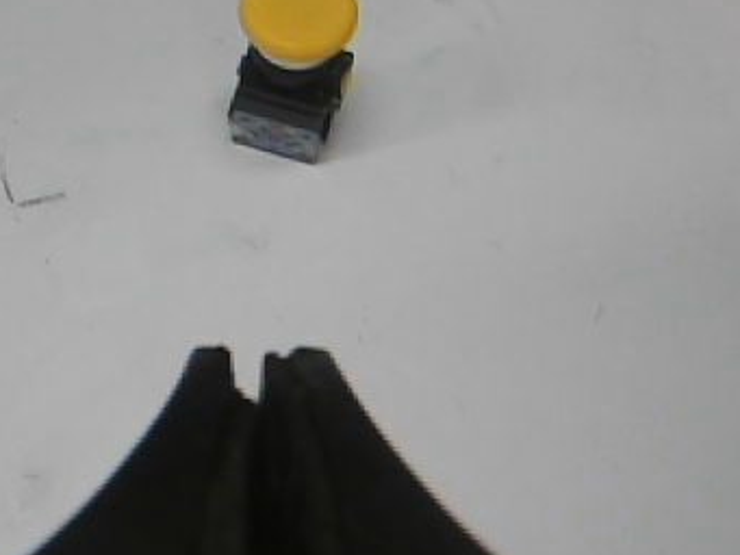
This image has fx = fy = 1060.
### What's the depth of the spot at pixel (304, 432) in this frame, in inches? Leave out the unit.
4.1

### How far away from the viewer does the spot at pixel (328, 122) sit, in inches? Leave out the unit.
14.9

### Does the camera see the spot at pixel (311, 462) from a shorter distance than the spot at pixel (634, 185)? (yes/no)
yes

### How much distance lies between the spot at pixel (634, 185) and the spot at pixel (126, 256), point to point, in inches? Leave out the unit.
7.5

### distance camera the spot at pixel (278, 287)
[inches] Leave out the unit.
14.7

### the depth at the spot at pixel (126, 256), in inches? Leave out the unit.
14.6

### Depth to the spot at pixel (500, 386), please. [inches] Leave out the unit.
14.6

